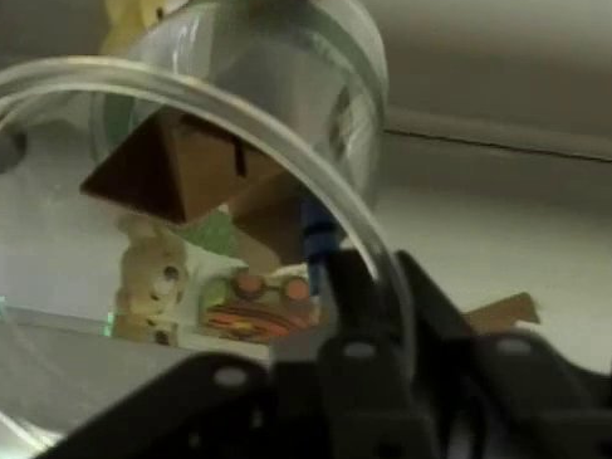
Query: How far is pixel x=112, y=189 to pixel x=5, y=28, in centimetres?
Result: about 50.9 centimetres
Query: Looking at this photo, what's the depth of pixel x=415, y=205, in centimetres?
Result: about 72.5 centimetres
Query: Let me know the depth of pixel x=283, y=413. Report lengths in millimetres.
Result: about 122 millimetres
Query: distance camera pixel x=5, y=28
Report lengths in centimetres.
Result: about 63.4 centimetres
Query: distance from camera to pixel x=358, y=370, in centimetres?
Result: about 12.4 centimetres
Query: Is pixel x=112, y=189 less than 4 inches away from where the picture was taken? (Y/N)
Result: N
